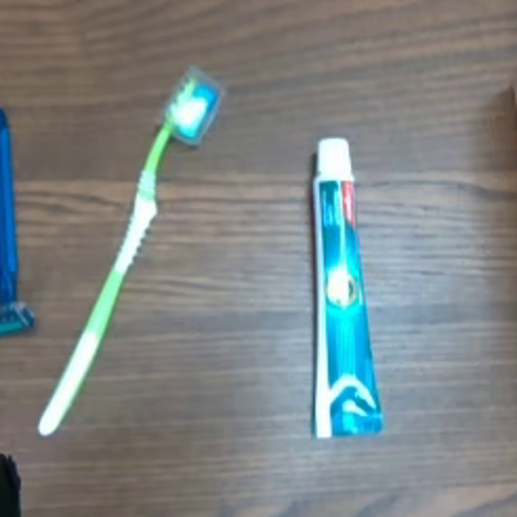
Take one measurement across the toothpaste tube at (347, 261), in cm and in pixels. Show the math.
Physical size ≈ 14.3 cm
Edges: (347, 143), (347, 436)
Apparent size = 436 - 143 = 293 px
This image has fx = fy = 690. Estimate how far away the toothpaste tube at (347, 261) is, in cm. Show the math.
Depth = focal length × physical size / apparent size = 690 × 14.3 / 293 = 33.7 cm
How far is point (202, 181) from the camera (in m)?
0.347
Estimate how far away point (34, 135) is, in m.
0.339
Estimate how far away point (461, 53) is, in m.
0.389
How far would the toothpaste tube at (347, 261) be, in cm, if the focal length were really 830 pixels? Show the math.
Depth = focal length × physical size / apparent size = 830 × 14.3 / 293 = 40.5 cm
